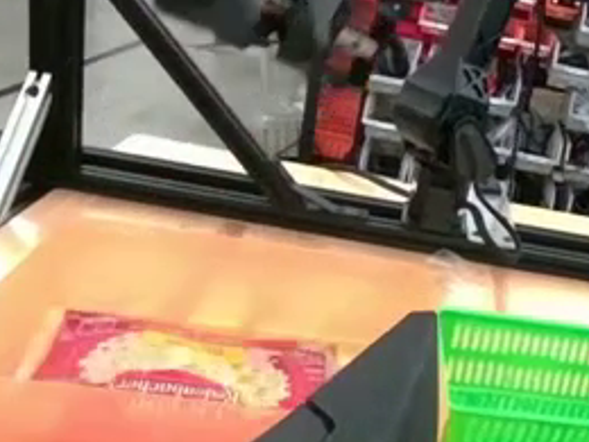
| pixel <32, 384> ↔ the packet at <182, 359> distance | 8.9 centimeters |
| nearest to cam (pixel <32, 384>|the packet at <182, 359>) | Pixel <32, 384> |
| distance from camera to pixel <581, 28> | 198.9 centimeters |
